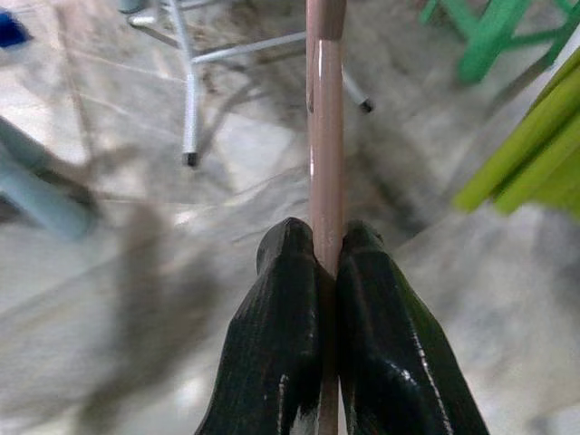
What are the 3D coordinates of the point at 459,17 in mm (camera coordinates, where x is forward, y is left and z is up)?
(993, -464, 540)

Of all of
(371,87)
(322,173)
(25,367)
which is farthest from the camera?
(371,87)

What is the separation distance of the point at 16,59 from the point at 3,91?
0.121m

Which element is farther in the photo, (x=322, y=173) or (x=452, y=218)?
(x=452, y=218)

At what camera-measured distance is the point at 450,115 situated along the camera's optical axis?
3.121 feet

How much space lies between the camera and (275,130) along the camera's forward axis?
92.5cm

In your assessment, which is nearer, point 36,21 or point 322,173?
point 322,173

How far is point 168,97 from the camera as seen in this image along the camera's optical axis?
96.8 cm

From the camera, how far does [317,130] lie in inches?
3.34

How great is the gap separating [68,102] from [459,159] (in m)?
1.020

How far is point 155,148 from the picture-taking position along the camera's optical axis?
901 millimetres

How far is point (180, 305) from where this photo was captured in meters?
0.764

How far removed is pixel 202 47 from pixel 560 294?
1108 millimetres

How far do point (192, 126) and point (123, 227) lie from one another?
0.926 feet

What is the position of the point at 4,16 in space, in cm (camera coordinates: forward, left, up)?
(100.7, 78.8, 54.6)

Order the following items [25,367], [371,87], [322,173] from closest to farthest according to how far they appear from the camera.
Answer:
[322,173], [25,367], [371,87]

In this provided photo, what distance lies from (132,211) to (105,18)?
26.83 inches

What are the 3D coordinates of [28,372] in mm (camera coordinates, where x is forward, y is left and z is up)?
(685, 494, -298)

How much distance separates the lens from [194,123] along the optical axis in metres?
0.861

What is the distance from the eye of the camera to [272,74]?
100.9 cm

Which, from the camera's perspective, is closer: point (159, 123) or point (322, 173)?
point (322, 173)

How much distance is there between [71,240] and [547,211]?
1.107m

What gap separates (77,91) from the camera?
3.201 feet
